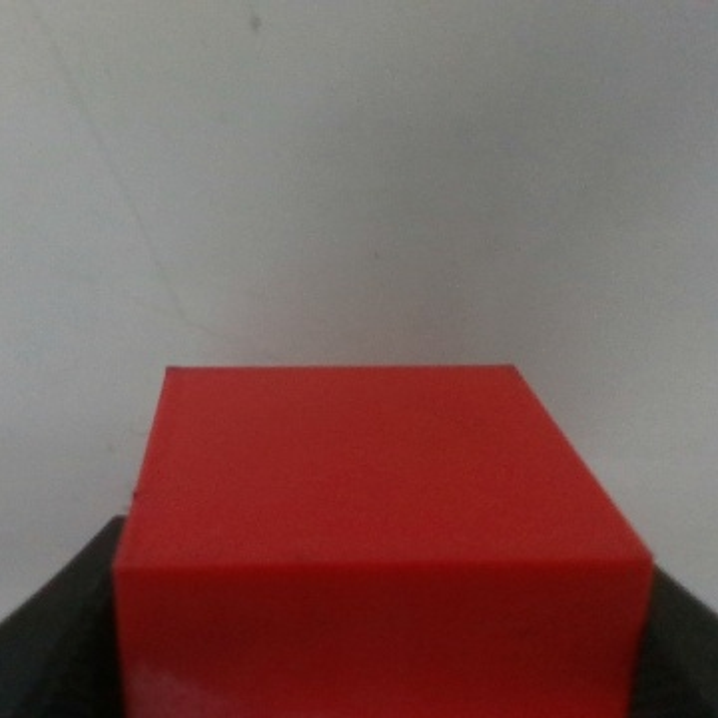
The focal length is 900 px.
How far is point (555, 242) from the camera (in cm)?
16.5
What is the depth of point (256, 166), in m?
0.160
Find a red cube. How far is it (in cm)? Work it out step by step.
Pixel: (385, 565)
Edges: (122, 542), (639, 542)
Size in the image = 639 − 122 = 517 px
Actual size ≈ 5.4 cm
Depth = focal length × actual size / size in the image = 900 × 5.4 / 517 = 9.4 cm
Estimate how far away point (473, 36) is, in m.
0.158
